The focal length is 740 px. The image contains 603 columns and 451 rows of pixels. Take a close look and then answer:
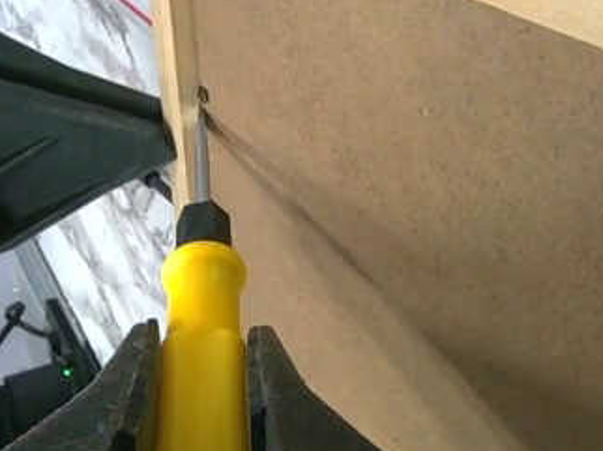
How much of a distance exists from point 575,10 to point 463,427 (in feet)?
0.285

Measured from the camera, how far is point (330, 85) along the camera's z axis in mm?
151

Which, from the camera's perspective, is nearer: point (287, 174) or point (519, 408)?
point (519, 408)

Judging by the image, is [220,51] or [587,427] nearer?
[587,427]

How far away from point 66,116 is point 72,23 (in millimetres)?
239

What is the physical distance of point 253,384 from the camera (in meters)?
0.107

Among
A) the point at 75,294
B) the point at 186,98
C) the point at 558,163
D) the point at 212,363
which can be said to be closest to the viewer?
the point at 558,163

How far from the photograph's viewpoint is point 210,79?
0.666 feet

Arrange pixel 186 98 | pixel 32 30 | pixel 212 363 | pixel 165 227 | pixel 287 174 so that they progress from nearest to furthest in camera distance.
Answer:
1. pixel 212 363
2. pixel 287 174
3. pixel 186 98
4. pixel 165 227
5. pixel 32 30

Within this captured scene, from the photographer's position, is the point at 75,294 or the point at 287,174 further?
the point at 75,294

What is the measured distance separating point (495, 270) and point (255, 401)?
48 mm

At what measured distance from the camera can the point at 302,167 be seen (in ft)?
0.565

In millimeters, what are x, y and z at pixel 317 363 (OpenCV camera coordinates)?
(4, 37, 197)

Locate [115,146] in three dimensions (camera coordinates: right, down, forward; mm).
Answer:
(-57, -24, 220)

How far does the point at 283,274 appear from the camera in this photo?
198 mm

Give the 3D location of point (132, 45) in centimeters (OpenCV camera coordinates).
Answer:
(-8.2, -8.7, 35.0)

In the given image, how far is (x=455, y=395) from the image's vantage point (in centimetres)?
14.5

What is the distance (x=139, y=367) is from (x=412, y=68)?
68 mm

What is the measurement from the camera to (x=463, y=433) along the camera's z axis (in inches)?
5.80

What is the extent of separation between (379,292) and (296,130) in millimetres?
42

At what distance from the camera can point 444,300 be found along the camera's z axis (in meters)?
0.140

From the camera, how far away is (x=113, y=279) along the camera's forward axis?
0.477 metres
